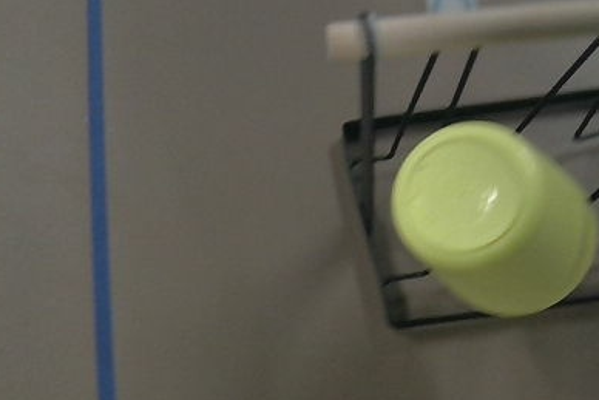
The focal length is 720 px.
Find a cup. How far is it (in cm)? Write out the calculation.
Position in the image: (490, 212)
Endpoints: (439, 277), (549, 159)
Apparent size = √((549 − 439)² + (277 − 159)²) = 161 px
Real size ≈ 6.1 cm
Depth = focal length × real size / apparent size = 720 × 6.1 / 161 = 27.3 cm
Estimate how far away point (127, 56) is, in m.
0.470
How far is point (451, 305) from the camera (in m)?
0.409
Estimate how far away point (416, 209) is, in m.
0.270
